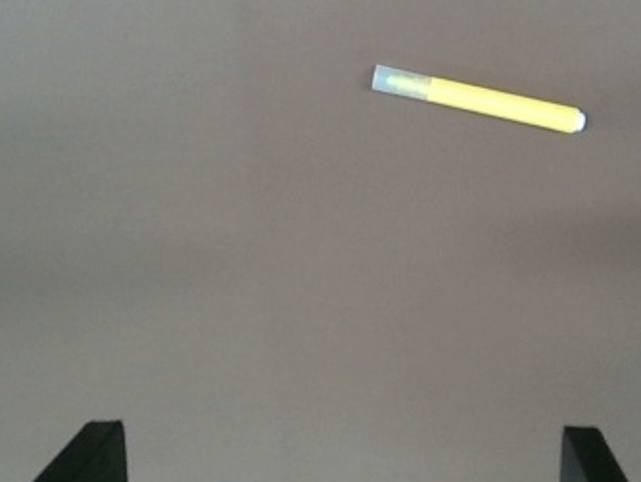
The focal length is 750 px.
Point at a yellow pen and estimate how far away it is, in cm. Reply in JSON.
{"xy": [561, 118], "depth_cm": 45.9}
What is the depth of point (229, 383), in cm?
52.9
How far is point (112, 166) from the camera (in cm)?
48.6
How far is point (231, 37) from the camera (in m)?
0.46
